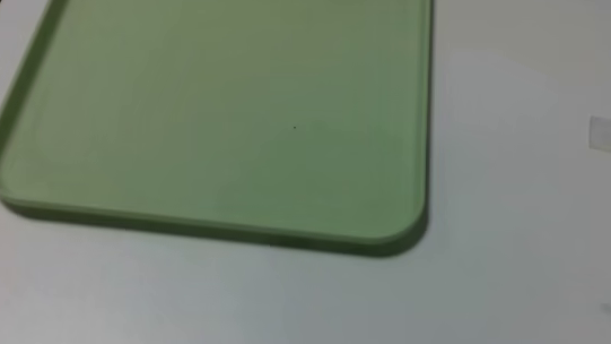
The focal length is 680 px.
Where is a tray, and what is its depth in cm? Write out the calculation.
Position in the image: (250, 108)
Edges: (4, 106), (427, 116)
Apparent size = √((427 − 4)² + (116 − 106)²) = 423 px
Physical size ≈ 26.0 cm
Depth = focal length × physical size / apparent size = 680 × 26.0 / 423 = 41.8 cm
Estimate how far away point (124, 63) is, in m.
0.45
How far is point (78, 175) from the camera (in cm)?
40.3
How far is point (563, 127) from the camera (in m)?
0.44
